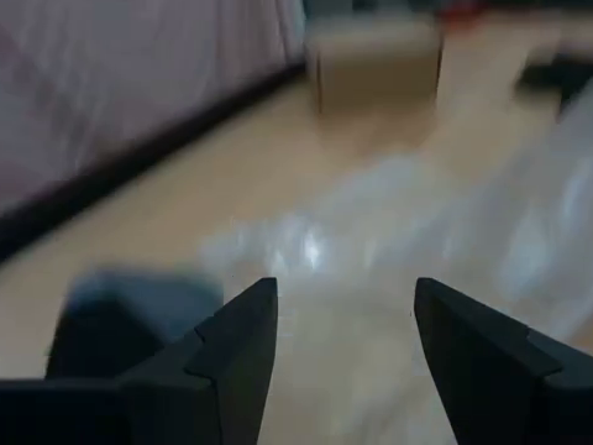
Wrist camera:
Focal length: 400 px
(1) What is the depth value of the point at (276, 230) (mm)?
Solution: About 236mm
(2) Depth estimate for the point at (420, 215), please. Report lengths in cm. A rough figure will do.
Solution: About 23cm
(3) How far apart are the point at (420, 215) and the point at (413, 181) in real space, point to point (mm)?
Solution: About 38mm
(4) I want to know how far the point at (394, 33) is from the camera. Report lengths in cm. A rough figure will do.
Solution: About 36cm
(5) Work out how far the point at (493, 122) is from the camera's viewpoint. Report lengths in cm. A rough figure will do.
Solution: About 31cm
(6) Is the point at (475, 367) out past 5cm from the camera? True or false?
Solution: True
